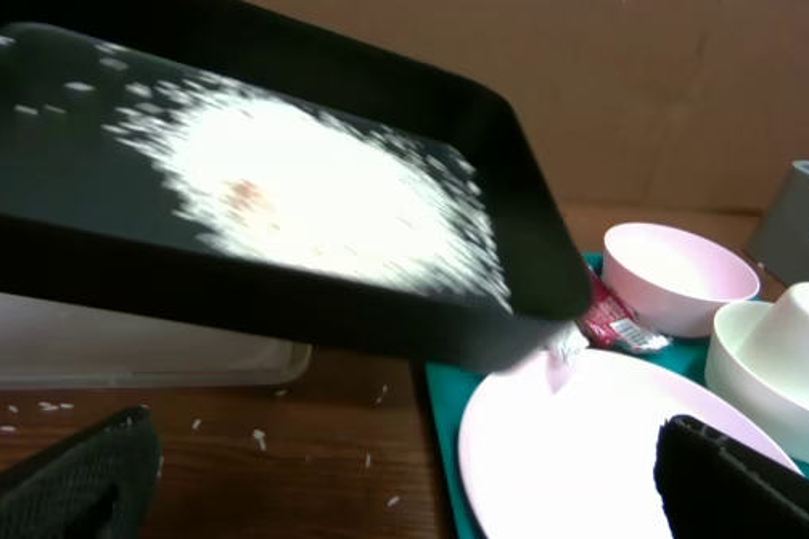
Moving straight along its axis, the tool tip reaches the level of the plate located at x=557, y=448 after 14.5cm.
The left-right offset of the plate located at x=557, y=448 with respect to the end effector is 8.4cm to the right.
